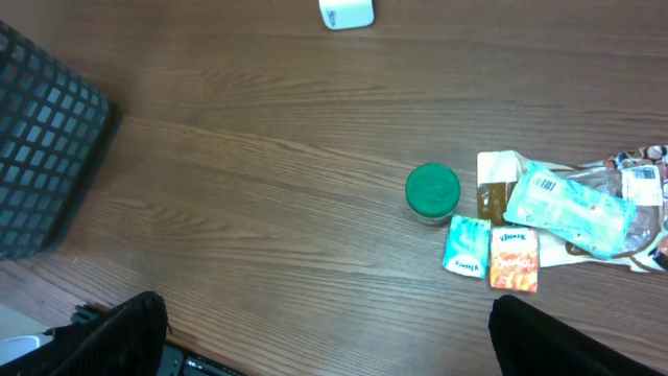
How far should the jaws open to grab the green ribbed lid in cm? It's about 6.2 cm across.
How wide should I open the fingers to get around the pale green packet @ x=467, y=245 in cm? Probably around 5.2 cm.
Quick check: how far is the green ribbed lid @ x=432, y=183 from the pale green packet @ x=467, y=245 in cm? They're about 9.6 cm apart.
